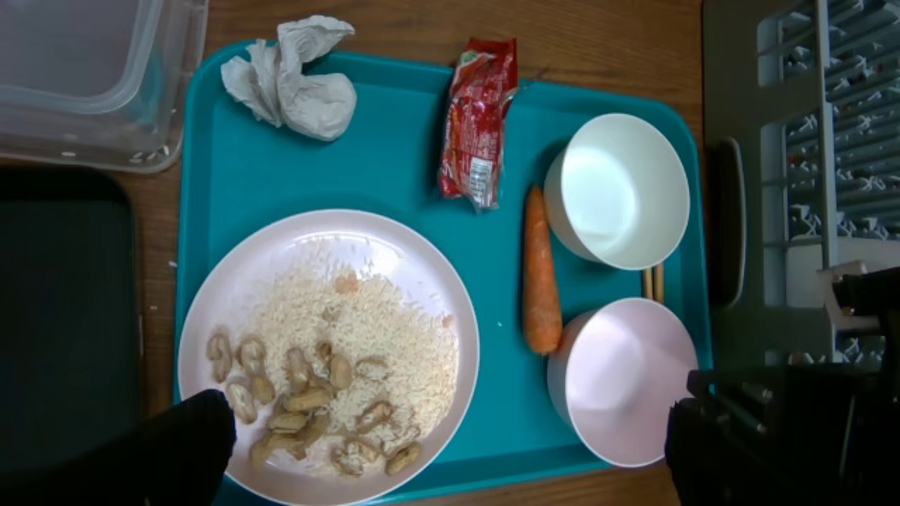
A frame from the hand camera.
### Horizontally, is the bowl located at column 616, row 196 to the left or right of the gripper in the frame?
right

### If the goal is clearance from the red crinkled snack wrapper, is the correct sideways move for the gripper right or left?
left

### In the picture, is the bowl located at column 616, row 196 further left or further right than the white plate located at column 380, row 241?
right

### Which way along the left-right axis of the frame is the hand from the tray located at column 263, row 174?
right

### Picture-wise, is the white plate located at column 380, row 241 up or down from the red crinkled snack wrapper?
down

### As the frame is displayed, does the tray located at column 263, row 174 sit down or up from the red crinkled snack wrapper?
down

### Which direction on screen, down or up, brings the bowl located at column 616, row 196 to the red crinkled snack wrapper?
up

